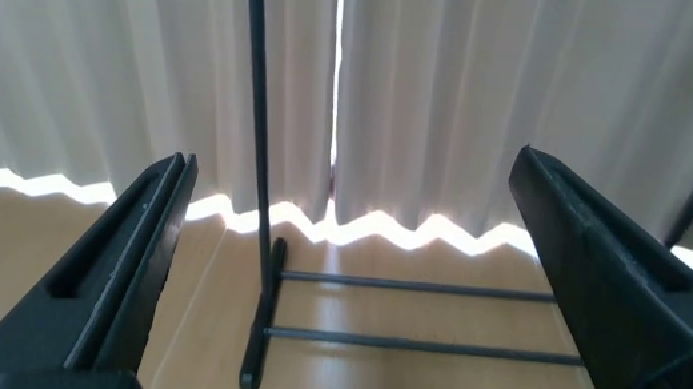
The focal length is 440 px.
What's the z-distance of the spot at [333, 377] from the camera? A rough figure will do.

~0.85 m

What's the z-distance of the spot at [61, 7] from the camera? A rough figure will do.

~0.91 m

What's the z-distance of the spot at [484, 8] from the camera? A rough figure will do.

~0.85 m

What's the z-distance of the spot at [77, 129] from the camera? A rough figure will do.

~1.11 m

